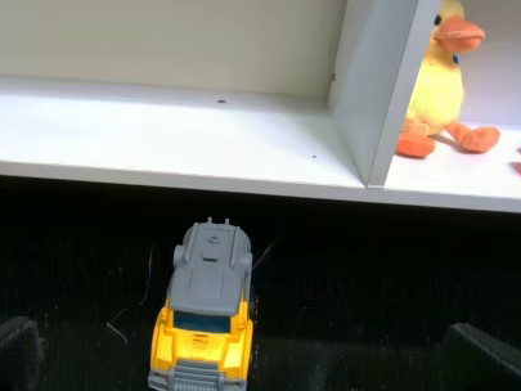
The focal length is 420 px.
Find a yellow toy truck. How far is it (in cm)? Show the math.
Pixel: (202, 336)
Edge pixels: (164, 303), (253, 314)
Span in pixels = sqrt((253 - 164)**2 + (314 - 303)**2) = 90 px
Actual span ~ 5.3 cm
Distance = focal length * actual span / span in pixels = 420 * 5.3 / 90 = 24.7 cm
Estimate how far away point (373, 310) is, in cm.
32.5
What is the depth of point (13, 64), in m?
0.450
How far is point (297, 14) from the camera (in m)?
0.399
